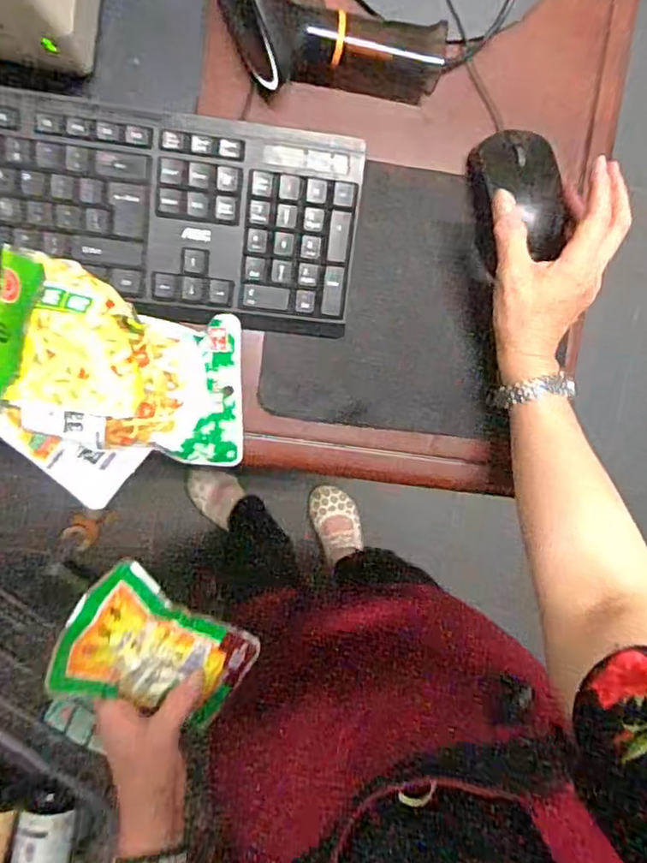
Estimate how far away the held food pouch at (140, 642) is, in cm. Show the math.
Opposite edges: (71, 613), (220, 709)
Physical span ≈ 13.6 cm
Span in pixels = √((220 − 71)² + (709 − 613)²) = 177 px
Focal length ≈ 630 px
Distance = focal length × physical span / span in pixels = 630 × 13.6 / 177 = 48.4 cm
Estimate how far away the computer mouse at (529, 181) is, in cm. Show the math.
Opposite edges: (508, 129), (544, 251)
Physical span ≈ 9.4 cm
Span in pixels = √((544 − 508)² + (251 − 129)²) = 127 px
Distance = focal length × physical span / span in pixels = 630 × 9.4 / 127 = 46.6 cm
